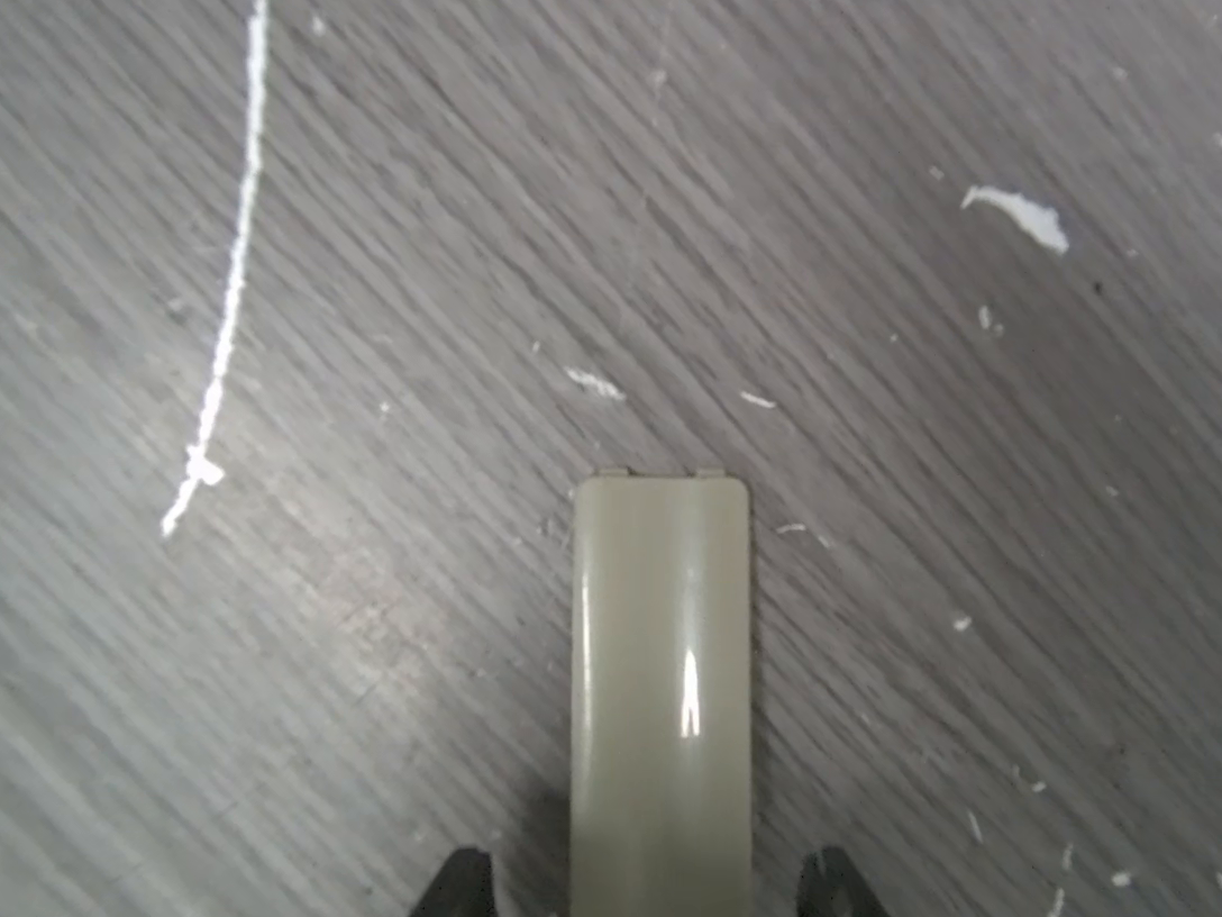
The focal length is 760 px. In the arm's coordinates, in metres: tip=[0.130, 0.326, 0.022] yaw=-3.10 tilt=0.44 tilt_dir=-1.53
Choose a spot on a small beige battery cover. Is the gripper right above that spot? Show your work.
Small beige battery cover: pixel (690, 790)
Where the gripper would land: (643, 872)
Gap right in the picture ≈ 0.006 m
Gap up in the picture ≈ 0.010 m
Picture right, in the arm's axes = (cos(yaw), sin(yaw)) = (cos(-3.10), sin(-3.10)) = (-0.999, -0.042)
Picture up, in the arm's axes = (-sin(yaw), cos(yaw)) = (0.042, -0.999)
Move = gap right × picture right + gap up × picture up = 0.006 × (-0.999, -0.042) + 0.010 × (0.042, -0.999) = (-0.006, -0.010) m
Target = tip + move = (0.130, 0.326) + (-0.006, -0.010) = (0.124, 0.316) m
Distance to move = √((-0.006)² + (-0.010)²) = 0.012 m
Lined up (within 0.02 m)? 0.012 < 0.02, so yes
